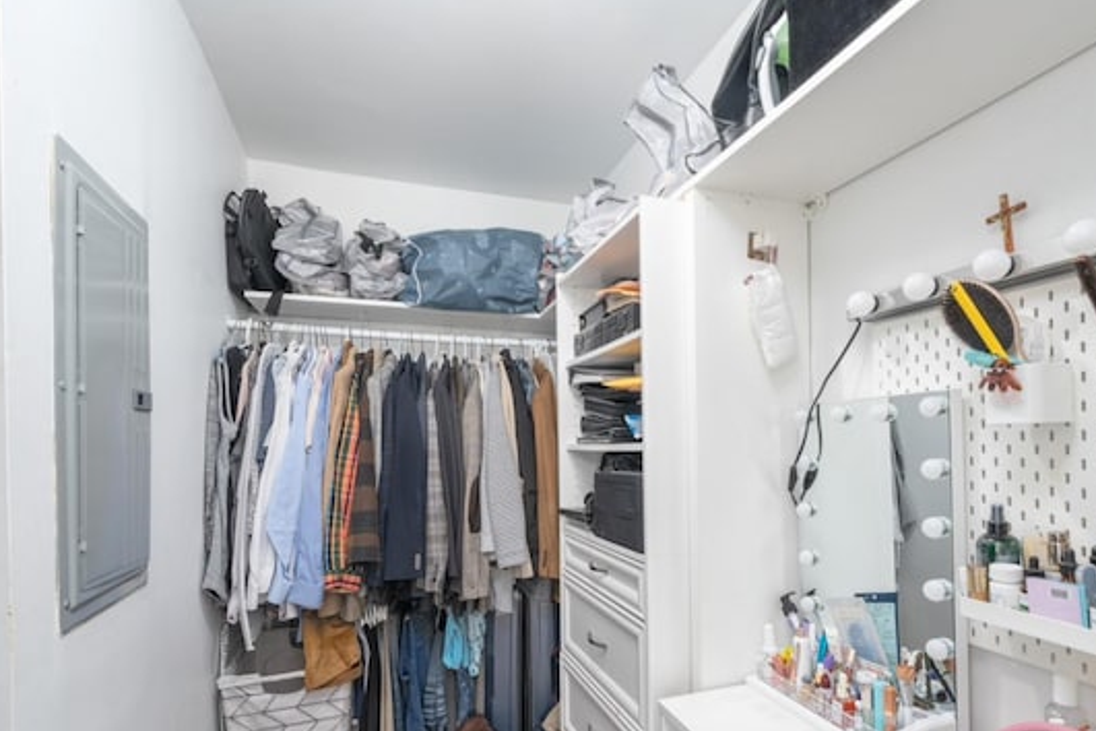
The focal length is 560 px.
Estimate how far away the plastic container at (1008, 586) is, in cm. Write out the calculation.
Opposite edges: (1007, 563), (1007, 607)
Physical span across the line of sight: about 6.6 cm
Span in pixels = 607 - 563 = 44 px
Depth = focal length * physical span / span in pixels = 560 * 6.6 / 44 = 84.0 cm
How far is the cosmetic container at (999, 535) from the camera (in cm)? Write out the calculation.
Opposite edges: (997, 504), (997, 562)
Physical span across the line of sight: about 9.2 cm
Span in pixels = 562 - 504 = 58 px
Depth = focal length * physical span / span in pixels = 560 * 9.2 / 58 = 88.8 cm
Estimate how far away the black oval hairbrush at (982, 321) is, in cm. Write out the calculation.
Opposite edges: (982, 283), (982, 353)
Physical span across the line of sight: about 10.2 cm
Span in pixels = 353 - 283 = 70 px
Depth = focal length * physical span / span in pixels = 560 * 10.2 / 70 = 81.6 cm
